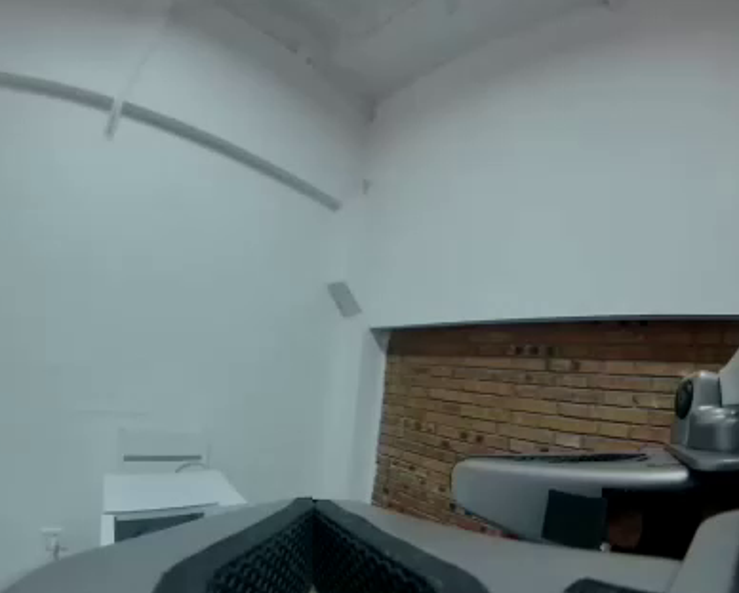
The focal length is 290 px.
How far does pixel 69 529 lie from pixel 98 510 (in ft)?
0.467

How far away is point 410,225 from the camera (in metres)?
1.590

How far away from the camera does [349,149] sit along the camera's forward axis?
184.4 centimetres

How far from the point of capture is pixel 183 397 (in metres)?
0.919

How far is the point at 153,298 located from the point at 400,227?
1.266 m

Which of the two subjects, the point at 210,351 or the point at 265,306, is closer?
the point at 210,351

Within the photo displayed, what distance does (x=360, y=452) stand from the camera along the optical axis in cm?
142.8

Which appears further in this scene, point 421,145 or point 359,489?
point 421,145

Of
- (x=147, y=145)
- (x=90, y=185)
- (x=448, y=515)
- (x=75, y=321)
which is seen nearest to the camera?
(x=75, y=321)

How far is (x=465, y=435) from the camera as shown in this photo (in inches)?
49.08

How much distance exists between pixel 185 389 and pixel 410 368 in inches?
44.34

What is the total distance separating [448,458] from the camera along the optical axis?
1.247 meters

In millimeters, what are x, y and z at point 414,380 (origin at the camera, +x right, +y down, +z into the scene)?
(248, 438, 1506)

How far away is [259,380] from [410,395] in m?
0.793

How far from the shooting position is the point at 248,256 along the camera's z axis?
1.246 m

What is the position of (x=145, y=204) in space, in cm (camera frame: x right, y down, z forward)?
(-84.1, -40.3, 92.1)

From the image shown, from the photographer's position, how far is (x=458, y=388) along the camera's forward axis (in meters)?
1.349

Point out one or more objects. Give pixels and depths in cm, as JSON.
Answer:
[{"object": "microwave", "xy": [166, 498], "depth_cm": 58.2}]
